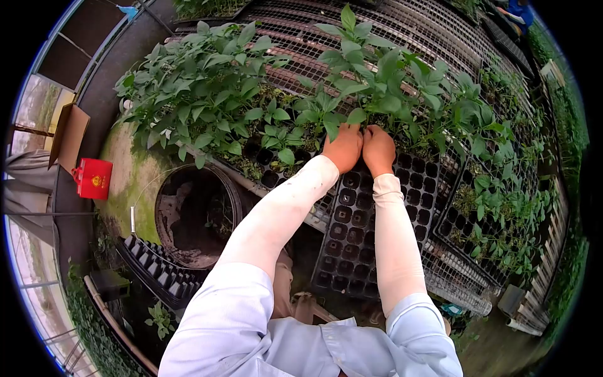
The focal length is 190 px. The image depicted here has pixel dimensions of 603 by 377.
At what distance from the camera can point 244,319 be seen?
0.163 meters

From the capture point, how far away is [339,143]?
390 mm

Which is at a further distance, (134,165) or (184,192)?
(134,165)

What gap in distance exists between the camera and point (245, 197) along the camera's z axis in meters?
0.506

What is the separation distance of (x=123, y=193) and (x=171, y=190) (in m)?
0.984

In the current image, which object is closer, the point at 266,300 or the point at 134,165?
the point at 266,300

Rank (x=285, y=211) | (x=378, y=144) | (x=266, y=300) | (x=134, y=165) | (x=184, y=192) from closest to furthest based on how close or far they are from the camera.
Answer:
(x=266, y=300), (x=285, y=211), (x=378, y=144), (x=184, y=192), (x=134, y=165)

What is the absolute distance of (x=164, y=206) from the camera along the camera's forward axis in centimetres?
53.4

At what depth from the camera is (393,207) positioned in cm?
33.1

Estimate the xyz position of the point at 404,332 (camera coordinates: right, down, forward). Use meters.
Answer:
(0.144, 0.196, 0.188)

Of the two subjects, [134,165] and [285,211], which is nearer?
[285,211]

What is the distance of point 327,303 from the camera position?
76.8 centimetres

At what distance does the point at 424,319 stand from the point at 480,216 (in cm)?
28.7

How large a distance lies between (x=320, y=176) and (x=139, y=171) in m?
1.261

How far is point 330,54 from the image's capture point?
0.284m

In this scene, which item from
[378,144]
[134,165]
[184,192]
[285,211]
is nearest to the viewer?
[285,211]

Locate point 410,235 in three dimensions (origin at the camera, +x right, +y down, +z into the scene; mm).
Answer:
(205, 80, 316)

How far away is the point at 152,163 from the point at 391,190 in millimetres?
1252

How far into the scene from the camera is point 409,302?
0.720 feet

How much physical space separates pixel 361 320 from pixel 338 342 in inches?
27.97

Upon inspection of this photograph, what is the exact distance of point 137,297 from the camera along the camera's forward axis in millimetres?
938

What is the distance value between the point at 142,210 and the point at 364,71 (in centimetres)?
131.0

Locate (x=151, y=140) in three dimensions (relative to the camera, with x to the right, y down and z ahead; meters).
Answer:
(-0.732, -0.256, 0.710)
